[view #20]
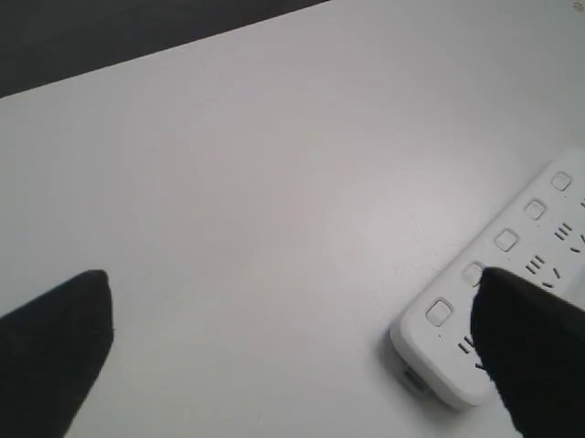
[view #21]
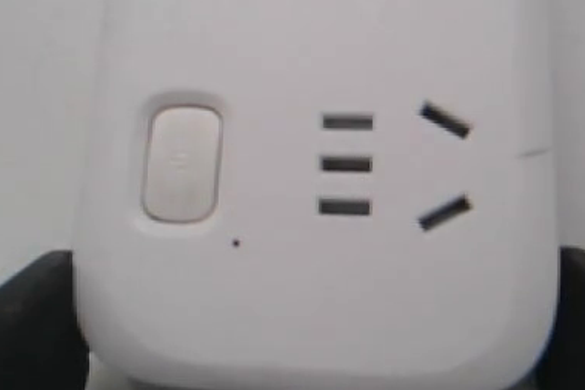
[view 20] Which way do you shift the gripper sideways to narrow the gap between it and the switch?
Right
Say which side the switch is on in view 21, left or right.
Left
